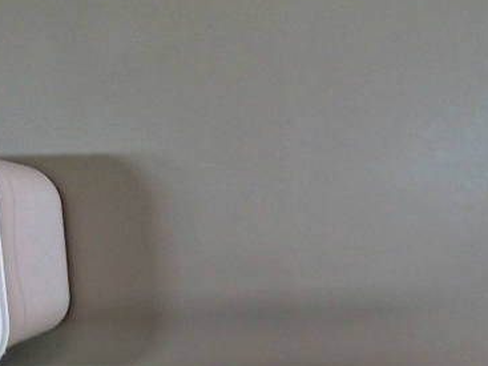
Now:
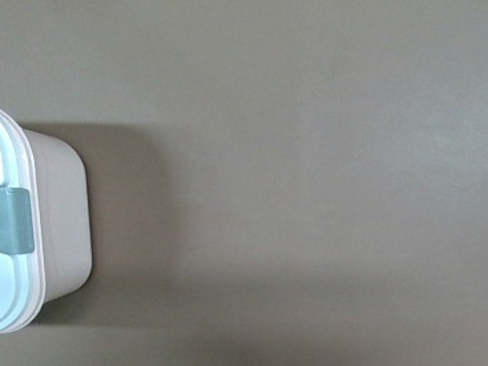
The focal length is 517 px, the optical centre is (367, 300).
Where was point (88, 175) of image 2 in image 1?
[65, 206]
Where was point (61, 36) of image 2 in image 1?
[37, 62]
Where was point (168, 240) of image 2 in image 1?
[151, 272]
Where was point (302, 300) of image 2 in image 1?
[296, 333]
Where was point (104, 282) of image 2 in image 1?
[84, 319]
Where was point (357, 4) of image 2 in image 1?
[345, 14]
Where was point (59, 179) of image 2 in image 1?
[28, 209]
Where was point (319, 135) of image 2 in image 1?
[310, 154]
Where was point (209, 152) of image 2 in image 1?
[192, 177]
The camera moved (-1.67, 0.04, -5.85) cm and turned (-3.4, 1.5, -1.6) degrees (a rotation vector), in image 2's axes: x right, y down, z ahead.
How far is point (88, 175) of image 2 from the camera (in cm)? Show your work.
In image 1: (65, 206)
Lens distortion: small
Without the rotation = (65, 206) rotated by (3.4, -1.5, 1.6) degrees = (46, 163)
Parallax in x = 46 - 88 = -42 px
Pixels from centre = 46 - 367 = -321 px
Depth = (focal length * move right - pixels from centre * move ahead) / parallax = (517 * (-1.67) - (-321) * (-5.85)) / (-42) = (-863.39 - 1877.85) / (-42) = -2741.24 / (-42) = 65.3 cm
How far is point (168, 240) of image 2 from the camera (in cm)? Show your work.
In image 1: (151, 272)
Lens distortion: small
Without the rotation = (151, 272) rotated by (3.4, -1.5, 1.6) degrees = (135, 234)
Parallax in x = 135 - 168 = -33 px
Pixels from centre = 135 - 367 = -232 px
Depth = (focal length * move right - pixels from centre * move ahead) / parallax = (517 * (-1.67) - (-232) * (-5.85)) / (-33) = (-863.39 - 1357.2) / (-33) = -2220.59 / (-33) = 67.3 cm
